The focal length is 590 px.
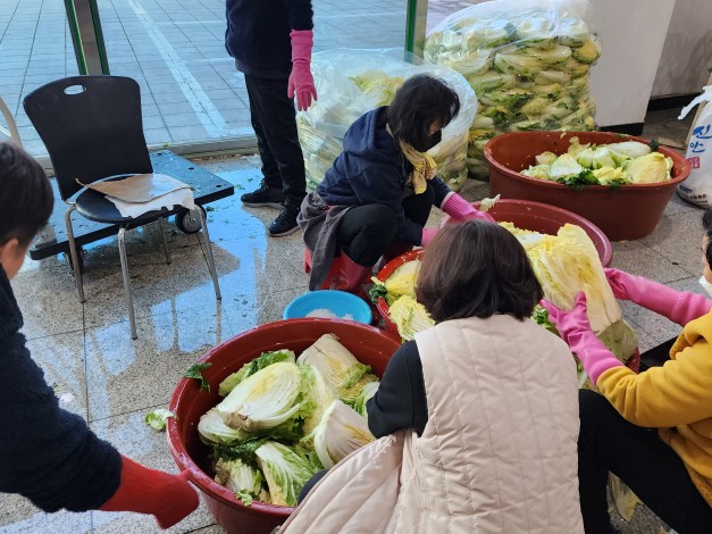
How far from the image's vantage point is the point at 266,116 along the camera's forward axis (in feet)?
10.6

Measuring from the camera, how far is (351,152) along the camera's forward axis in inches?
97.8

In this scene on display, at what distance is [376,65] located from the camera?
371cm

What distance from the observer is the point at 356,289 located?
8.93ft

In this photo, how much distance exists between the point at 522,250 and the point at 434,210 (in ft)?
8.29

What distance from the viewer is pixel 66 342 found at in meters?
2.52

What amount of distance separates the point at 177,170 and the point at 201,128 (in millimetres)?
1411

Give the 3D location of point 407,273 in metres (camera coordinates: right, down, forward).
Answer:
(0.21, 0.03, 2.48)

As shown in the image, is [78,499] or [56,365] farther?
[56,365]

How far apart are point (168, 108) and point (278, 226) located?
214 cm

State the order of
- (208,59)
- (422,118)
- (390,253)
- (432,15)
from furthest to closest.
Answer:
1. (208,59)
2. (432,15)
3. (390,253)
4. (422,118)

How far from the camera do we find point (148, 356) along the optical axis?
8.05 feet

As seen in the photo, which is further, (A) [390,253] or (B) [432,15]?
(B) [432,15]

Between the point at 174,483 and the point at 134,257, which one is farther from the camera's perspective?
the point at 134,257

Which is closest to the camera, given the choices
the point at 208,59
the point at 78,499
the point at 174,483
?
the point at 78,499

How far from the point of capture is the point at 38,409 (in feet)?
3.65

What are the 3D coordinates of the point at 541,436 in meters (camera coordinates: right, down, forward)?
(0.35, 0.32, 1.11)

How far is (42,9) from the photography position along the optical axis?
504cm

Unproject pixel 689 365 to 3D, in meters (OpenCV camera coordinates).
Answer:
(0.71, 0.21, 1.24)

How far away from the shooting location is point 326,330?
84.1 inches

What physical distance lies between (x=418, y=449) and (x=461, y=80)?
300 centimetres

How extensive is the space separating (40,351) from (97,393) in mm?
403

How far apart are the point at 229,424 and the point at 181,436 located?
143 millimetres
